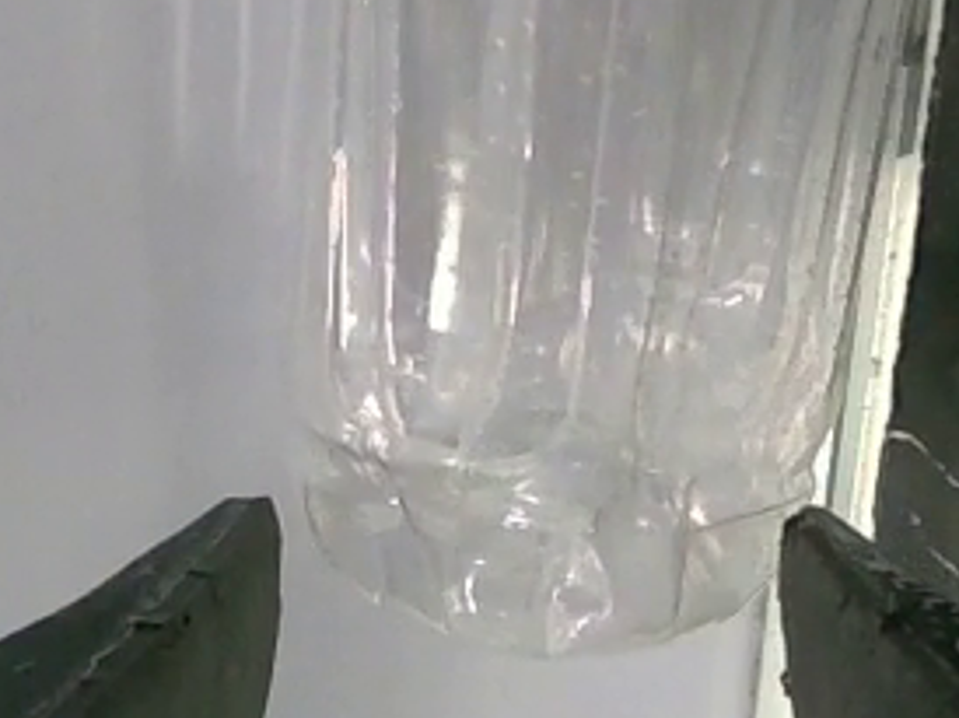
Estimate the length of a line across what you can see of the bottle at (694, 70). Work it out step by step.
Physical size ≈ 6.3 cm
Opposite edges: (330, 49), (899, 83)
Apparent size = sqrt((899 - 330)^2 + (83 - 49)^2) = 570 px
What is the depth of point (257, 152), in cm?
15.1
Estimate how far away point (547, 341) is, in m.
0.161
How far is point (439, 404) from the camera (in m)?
0.166
